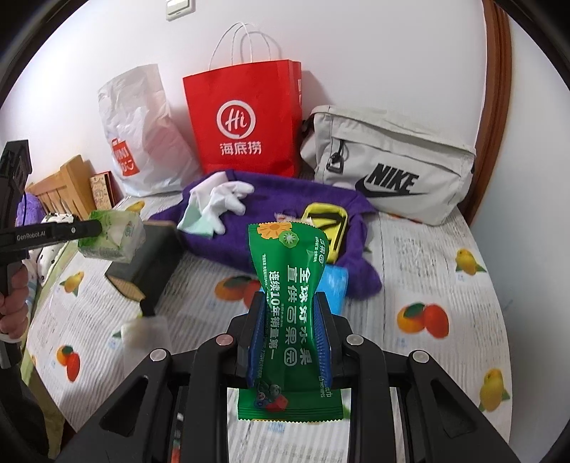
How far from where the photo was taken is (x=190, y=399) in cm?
4.5

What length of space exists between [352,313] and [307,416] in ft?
0.64

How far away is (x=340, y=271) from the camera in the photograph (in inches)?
9.34

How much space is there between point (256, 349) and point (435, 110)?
0.61 meters

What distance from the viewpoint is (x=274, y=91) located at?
0.34 m

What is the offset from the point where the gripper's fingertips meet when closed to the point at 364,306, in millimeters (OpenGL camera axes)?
(96, -47, -137)

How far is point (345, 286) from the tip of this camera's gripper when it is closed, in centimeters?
11.2

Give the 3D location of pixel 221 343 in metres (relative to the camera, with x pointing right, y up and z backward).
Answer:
(-0.026, -0.038, -0.072)

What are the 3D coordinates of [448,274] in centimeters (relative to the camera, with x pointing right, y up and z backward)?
(26.3, -5.3, -29.2)

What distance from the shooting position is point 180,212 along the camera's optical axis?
1.262ft

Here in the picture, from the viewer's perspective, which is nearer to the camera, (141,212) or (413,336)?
(413,336)

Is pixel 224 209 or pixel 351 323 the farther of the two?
pixel 224 209

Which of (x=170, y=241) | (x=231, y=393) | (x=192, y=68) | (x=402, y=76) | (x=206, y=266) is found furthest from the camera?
(x=192, y=68)

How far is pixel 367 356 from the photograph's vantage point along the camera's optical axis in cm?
6.5

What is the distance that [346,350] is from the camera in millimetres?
72

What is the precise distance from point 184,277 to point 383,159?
1.266 ft

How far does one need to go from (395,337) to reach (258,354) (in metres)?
0.22

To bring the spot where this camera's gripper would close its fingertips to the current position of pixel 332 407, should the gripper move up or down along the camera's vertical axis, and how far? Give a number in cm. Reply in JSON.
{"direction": "down", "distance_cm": 4.3}

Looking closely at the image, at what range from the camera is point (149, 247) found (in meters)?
0.27

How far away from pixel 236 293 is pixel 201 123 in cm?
37.1

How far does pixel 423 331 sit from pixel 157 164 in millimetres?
583

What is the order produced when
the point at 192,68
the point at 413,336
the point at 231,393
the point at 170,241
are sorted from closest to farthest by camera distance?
the point at 231,393 < the point at 413,336 < the point at 170,241 < the point at 192,68

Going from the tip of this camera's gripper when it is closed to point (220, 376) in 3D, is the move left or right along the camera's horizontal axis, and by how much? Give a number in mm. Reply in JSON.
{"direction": "left", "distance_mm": 23}

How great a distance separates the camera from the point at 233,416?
0.17 metres

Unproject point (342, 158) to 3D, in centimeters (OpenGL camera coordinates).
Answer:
(9.7, 15.5, -37.8)

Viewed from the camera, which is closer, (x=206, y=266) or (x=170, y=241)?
(x=170, y=241)

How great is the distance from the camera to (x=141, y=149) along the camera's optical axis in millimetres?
362
